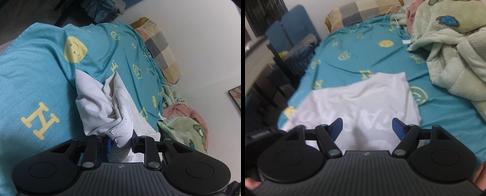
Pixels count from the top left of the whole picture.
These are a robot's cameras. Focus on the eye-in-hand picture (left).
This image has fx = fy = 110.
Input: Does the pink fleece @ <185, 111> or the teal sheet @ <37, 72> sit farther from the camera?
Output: the pink fleece
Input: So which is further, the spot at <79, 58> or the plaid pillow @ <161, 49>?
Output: the plaid pillow @ <161, 49>
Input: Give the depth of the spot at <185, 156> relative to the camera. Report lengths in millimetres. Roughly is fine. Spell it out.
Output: sixty-three millimetres
